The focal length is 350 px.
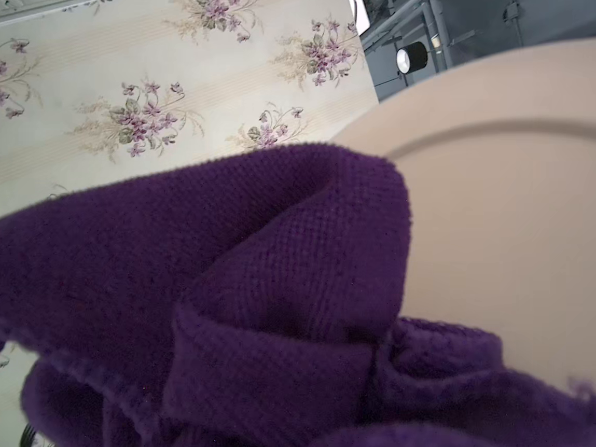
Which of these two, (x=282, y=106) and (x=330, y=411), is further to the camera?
(x=282, y=106)

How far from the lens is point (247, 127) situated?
26.59 inches

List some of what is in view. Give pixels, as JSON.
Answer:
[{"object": "bunched purple cloth", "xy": [267, 284]}]

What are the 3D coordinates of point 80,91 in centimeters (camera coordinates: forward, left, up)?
(60.4, 36.0, 20.8)

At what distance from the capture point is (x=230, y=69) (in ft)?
2.137

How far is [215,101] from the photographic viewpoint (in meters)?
0.655

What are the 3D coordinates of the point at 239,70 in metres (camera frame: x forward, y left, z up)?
(0.656, 0.107, 0.271)

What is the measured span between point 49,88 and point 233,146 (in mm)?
300

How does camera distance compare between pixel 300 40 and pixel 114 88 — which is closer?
pixel 114 88

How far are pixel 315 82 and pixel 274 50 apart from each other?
0.097m

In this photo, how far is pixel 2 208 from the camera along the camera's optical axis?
60.7 cm

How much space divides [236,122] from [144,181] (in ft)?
2.071

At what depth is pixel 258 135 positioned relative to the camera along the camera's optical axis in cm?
68.2

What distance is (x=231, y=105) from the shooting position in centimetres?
66.2

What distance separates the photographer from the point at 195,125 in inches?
25.74

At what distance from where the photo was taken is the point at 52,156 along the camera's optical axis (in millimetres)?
612

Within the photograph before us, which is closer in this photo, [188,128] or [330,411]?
[330,411]

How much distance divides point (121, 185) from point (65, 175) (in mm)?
658
